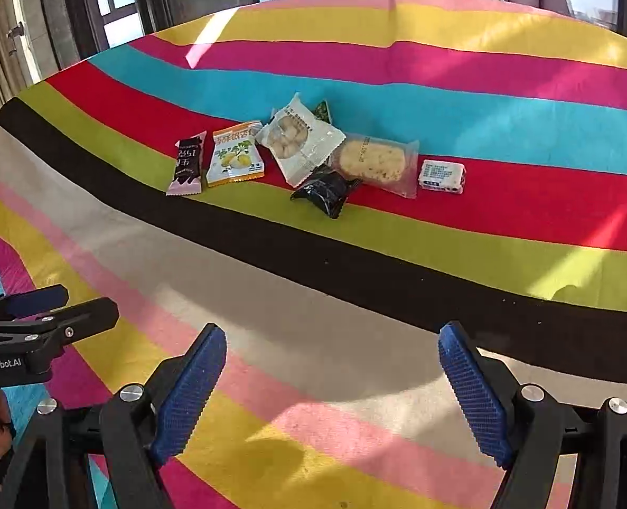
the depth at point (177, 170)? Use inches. Maybe 11.9 inches.
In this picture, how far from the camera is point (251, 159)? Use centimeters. Estimated at 29.8 centimeters.
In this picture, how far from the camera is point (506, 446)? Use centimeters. That's 5.8 centimeters.
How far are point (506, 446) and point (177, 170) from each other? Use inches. My estimate is 13.1 inches.
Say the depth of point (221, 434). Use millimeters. Roughly 141 millimeters.
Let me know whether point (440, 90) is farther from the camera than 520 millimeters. no
